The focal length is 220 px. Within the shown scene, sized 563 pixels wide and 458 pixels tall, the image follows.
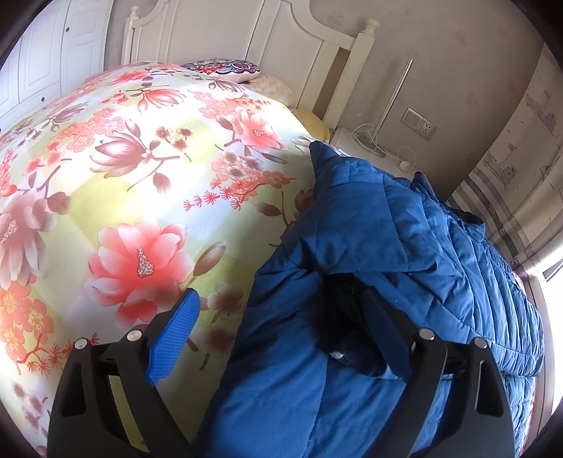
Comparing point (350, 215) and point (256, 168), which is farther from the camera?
point (256, 168)

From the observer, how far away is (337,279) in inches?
4.65

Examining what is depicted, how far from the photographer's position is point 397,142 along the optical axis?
851 mm

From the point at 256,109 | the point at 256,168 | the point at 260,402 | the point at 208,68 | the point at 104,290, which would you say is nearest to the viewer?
the point at 260,402

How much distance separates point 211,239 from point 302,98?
0.93 meters

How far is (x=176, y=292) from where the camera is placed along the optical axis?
0.403 feet

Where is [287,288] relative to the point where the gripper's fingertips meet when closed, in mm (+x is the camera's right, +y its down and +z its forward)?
(4, -4, -16)

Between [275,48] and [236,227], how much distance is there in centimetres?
97.1

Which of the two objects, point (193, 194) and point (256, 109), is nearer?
point (193, 194)

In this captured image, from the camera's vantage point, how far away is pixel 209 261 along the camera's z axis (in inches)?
5.65

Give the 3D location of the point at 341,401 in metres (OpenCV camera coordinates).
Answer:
(0.033, 0.091, 0.088)

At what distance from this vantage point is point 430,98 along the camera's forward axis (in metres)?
0.65

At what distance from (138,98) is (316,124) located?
0.74 meters

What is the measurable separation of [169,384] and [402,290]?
0.14 metres

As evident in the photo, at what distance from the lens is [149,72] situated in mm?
221

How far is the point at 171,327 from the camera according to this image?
78 millimetres

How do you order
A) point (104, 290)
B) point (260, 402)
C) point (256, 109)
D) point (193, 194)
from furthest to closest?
point (256, 109) > point (193, 194) > point (104, 290) > point (260, 402)

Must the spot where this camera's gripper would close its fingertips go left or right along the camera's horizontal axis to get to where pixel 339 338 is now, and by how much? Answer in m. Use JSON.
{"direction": "right", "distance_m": 0.031}

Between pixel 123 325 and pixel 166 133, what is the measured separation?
16.9 centimetres

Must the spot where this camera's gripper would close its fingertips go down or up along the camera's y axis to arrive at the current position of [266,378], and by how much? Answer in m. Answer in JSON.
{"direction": "down", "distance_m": 0.032}

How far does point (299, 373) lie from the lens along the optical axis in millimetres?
90

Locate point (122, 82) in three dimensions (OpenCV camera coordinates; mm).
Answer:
(-217, -206, 185)

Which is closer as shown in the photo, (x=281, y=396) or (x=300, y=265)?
(x=281, y=396)

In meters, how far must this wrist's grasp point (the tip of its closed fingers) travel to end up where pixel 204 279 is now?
0.05

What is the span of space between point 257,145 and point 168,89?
14.1 cm

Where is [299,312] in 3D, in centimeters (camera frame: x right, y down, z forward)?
(1.0, 4.2, 10.8)

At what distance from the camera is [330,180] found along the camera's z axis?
16.2 cm
